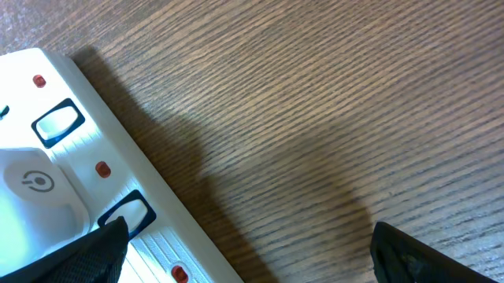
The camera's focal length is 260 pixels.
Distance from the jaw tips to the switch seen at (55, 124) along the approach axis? Roughly 0.03 m ahead of the tips.
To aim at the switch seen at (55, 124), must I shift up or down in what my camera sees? Shift up, then it points at the switch seen at (55, 124).
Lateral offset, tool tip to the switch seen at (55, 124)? Close to 0.09 m left.
